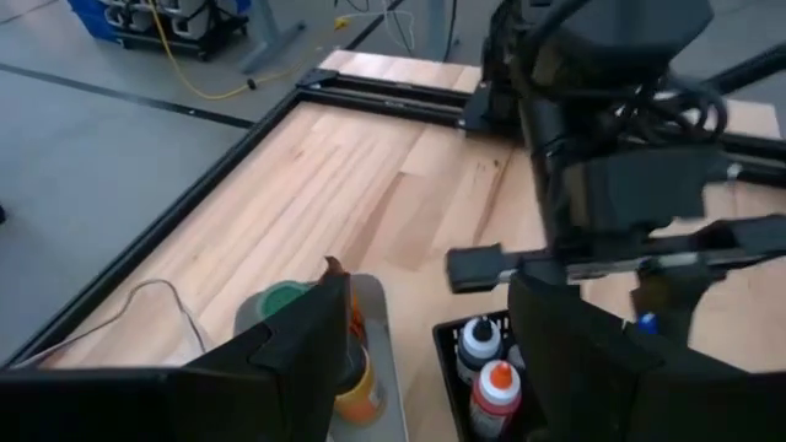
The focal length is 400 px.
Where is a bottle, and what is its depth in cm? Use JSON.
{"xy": [495, 399], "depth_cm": 27.7}
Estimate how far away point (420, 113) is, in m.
0.64
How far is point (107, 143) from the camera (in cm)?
223.5
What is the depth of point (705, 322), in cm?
38.9
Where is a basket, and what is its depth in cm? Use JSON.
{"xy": [528, 421], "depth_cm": 32.3}
